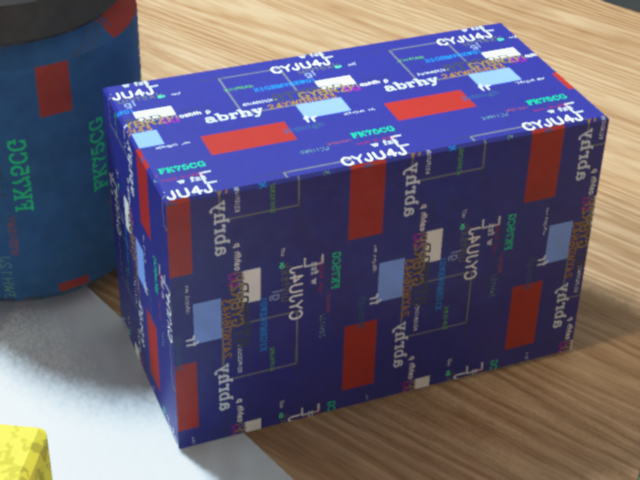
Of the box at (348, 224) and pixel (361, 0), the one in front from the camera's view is the box at (348, 224).
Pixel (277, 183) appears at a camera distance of 329 millimeters.
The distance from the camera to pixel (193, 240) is 329 millimeters.
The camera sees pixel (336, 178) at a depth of 335 millimeters.
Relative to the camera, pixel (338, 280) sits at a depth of 354 millimeters.
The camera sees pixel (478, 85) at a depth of 371 millimeters.
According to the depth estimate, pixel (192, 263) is 333 millimeters from the camera.
